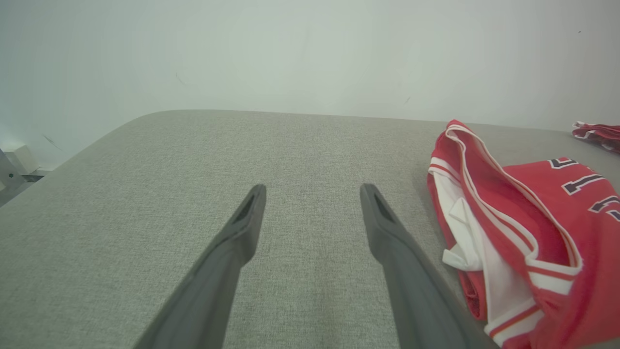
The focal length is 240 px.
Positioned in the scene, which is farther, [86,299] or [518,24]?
[518,24]

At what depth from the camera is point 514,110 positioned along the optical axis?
2.094ft

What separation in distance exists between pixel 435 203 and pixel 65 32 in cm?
85.1

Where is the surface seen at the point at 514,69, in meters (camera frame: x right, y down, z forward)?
(0.530, -0.300, 0.580)

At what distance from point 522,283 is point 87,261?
0.348 m

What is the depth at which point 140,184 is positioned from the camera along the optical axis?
0.260 metres

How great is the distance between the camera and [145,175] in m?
0.273

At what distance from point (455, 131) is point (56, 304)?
368 mm

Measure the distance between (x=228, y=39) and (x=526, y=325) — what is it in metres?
0.680

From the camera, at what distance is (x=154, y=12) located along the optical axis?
0.507 m

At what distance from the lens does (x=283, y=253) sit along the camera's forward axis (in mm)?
200

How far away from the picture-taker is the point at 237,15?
0.519 meters

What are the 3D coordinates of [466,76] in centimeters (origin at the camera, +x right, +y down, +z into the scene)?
(40.6, -28.2, 59.1)

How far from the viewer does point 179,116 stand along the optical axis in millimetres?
436

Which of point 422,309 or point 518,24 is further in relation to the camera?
point 518,24

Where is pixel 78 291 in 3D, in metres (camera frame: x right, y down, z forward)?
(-0.178, 0.082, 0.169)

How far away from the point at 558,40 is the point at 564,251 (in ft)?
2.281

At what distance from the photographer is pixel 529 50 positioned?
553mm

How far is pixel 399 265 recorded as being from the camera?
72 mm

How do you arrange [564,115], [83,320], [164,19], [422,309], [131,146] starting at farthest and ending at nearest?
[564,115] → [164,19] → [131,146] → [83,320] → [422,309]

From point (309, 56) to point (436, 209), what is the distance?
1.629ft

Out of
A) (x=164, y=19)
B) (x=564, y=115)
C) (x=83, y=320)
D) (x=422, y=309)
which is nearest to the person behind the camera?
(x=422, y=309)

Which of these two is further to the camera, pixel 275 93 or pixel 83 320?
pixel 275 93
